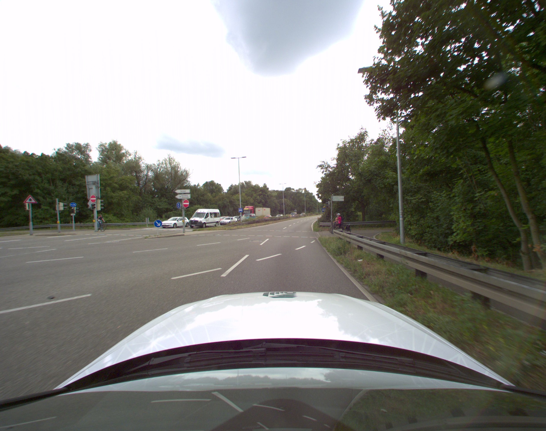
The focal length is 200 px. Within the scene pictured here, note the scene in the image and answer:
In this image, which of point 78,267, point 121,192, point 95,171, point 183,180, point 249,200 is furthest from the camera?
point 249,200

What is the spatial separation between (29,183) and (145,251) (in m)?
38.1

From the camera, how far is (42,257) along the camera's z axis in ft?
26.3

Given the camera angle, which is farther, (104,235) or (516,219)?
(104,235)

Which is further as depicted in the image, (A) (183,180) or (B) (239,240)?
(A) (183,180)

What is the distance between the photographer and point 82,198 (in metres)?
33.2

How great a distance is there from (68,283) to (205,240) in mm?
8798

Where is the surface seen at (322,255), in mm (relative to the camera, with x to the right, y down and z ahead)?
(1824, 1609, 8121)

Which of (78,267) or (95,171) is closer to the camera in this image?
(78,267)

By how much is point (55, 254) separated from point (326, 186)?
21.4 m

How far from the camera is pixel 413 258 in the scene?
169 inches

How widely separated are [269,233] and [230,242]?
622 cm

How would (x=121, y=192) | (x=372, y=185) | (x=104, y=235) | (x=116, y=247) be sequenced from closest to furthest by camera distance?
(x=116, y=247), (x=372, y=185), (x=104, y=235), (x=121, y=192)

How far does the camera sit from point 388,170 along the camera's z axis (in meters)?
14.0

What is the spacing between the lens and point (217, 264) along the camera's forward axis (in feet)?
21.4

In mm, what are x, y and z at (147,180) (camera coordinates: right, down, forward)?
(-30411, -7843, 48048)

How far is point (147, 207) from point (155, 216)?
702cm

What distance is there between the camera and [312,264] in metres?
6.50

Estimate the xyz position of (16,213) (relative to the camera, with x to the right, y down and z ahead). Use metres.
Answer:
(-37.91, -0.18, 29.77)

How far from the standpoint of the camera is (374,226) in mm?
22851

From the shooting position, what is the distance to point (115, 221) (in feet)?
112

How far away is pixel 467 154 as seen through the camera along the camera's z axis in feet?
46.7

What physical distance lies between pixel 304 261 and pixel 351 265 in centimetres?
172
